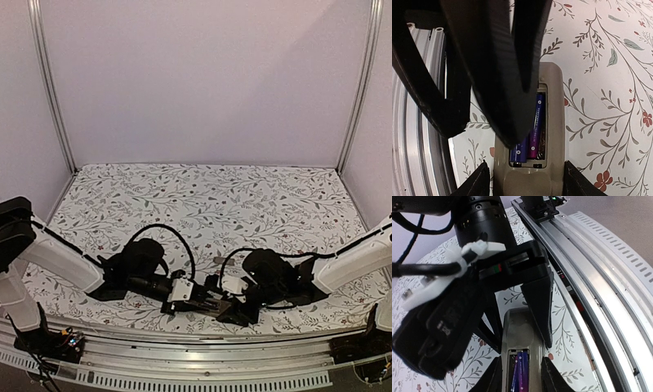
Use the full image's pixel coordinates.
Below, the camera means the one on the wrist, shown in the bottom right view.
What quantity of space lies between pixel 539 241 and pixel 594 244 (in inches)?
4.69

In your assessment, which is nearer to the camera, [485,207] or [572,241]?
[485,207]

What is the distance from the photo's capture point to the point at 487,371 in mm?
73

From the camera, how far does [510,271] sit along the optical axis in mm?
100

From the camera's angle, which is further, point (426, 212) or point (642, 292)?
point (642, 292)

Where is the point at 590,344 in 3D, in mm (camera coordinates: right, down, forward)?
(79, 60, 138)

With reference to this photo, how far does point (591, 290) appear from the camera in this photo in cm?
17.0

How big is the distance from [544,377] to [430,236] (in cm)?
69.1

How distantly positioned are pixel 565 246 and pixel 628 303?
0.477ft

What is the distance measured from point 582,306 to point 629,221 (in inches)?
9.39

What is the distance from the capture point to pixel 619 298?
0.481 ft

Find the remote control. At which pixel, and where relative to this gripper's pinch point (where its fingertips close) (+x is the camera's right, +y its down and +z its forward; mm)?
[519, 335], offset (-2, -6, 49)

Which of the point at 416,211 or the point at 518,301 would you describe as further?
the point at 518,301

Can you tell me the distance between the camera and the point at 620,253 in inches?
7.07

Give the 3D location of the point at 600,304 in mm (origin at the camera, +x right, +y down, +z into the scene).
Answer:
(100, 16, 155)

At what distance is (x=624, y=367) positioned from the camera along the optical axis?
0.335 feet

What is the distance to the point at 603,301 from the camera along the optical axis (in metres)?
0.153

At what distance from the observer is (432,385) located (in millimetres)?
158
